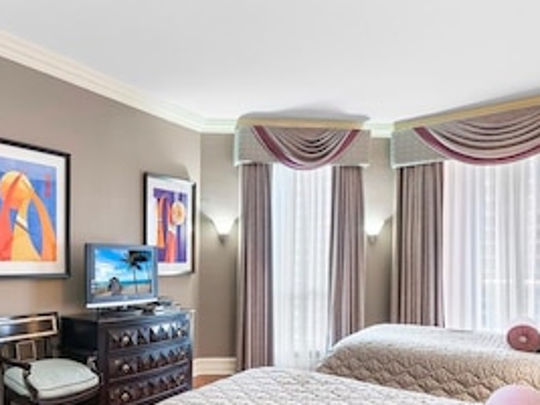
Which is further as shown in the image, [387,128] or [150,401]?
[387,128]

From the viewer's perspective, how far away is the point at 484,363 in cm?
316

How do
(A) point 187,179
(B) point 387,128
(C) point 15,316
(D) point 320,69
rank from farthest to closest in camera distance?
(B) point 387,128 > (A) point 187,179 > (D) point 320,69 > (C) point 15,316

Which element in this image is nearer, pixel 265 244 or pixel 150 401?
pixel 150 401

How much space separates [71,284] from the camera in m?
3.37

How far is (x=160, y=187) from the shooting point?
4.37m

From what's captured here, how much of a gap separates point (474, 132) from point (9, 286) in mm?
4431

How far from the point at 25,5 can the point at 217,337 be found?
3613 mm

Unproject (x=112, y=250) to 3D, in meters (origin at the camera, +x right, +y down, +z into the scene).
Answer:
(-1.26, 0.37, 3.49)

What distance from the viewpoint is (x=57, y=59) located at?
3.31 m

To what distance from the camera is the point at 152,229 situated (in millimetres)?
4257

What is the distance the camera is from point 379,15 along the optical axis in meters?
3.29

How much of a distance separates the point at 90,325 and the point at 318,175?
10.5ft

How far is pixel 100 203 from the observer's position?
12.1ft

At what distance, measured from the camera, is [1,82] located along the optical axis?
293 centimetres

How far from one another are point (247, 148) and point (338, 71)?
4.22 ft

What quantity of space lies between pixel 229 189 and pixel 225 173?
0.18m

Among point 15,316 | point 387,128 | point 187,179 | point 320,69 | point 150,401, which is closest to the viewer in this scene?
point 15,316

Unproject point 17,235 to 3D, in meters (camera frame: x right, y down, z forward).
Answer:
(-1.75, 0.21, 2.91)

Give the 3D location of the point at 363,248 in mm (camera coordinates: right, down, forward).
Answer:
(875, 535, 5472)

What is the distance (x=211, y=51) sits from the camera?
11.6ft

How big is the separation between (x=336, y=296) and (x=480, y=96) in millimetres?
2213

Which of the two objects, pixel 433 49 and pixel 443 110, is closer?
pixel 433 49
